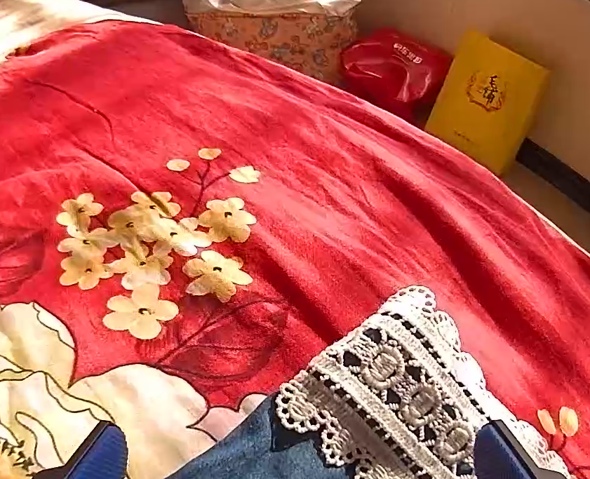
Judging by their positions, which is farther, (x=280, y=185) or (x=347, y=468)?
(x=280, y=185)

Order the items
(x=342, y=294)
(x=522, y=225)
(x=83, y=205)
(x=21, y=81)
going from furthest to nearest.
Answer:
(x=21, y=81)
(x=522, y=225)
(x=83, y=205)
(x=342, y=294)

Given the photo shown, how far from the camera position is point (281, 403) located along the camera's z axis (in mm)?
130

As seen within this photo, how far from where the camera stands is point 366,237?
214mm

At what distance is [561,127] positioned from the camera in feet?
3.813

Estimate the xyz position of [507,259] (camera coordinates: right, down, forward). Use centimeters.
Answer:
(11.7, 0.8, 22.0)

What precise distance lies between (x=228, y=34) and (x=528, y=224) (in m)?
1.186

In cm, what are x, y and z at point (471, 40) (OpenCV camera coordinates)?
(50.6, -60.6, 110.9)

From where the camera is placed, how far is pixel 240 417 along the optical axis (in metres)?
0.145

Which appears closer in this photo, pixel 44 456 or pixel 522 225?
pixel 44 456

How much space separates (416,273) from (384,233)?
0.091ft

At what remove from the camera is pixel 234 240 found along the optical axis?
201 mm

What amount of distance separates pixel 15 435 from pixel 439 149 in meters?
0.292

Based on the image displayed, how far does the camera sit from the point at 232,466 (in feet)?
0.384

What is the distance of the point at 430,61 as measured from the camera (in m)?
1.302

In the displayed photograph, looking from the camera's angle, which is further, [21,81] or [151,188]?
[21,81]

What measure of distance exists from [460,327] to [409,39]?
4.612 feet

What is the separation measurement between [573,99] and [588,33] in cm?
22.7

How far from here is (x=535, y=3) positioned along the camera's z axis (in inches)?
40.94

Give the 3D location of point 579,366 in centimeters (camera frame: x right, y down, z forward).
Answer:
(14.7, 5.9, 18.1)

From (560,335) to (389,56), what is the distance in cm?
130.4

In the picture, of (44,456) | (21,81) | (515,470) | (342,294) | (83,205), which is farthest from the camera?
(21,81)

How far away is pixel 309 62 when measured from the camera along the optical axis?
4.112ft
